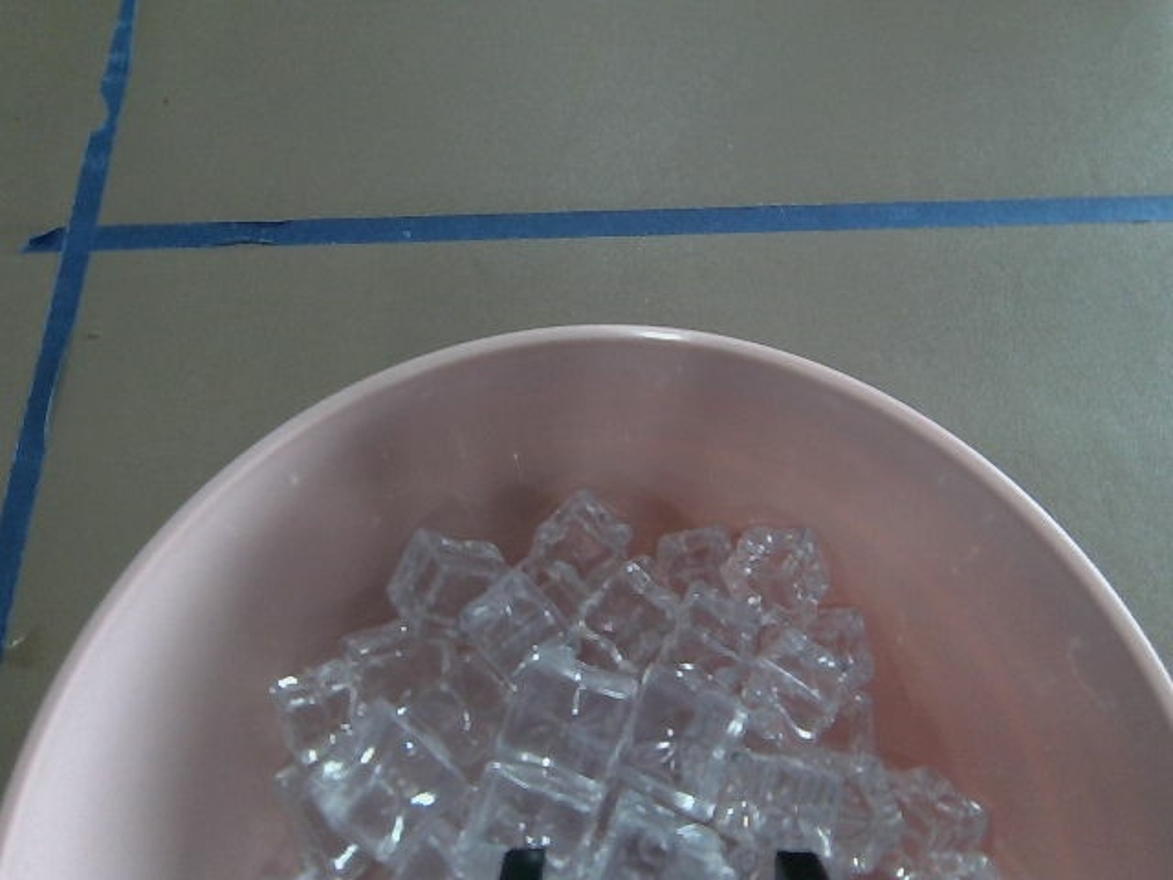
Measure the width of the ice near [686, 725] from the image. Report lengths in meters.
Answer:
0.022m
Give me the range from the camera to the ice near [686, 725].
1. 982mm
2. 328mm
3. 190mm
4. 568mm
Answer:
3. 190mm
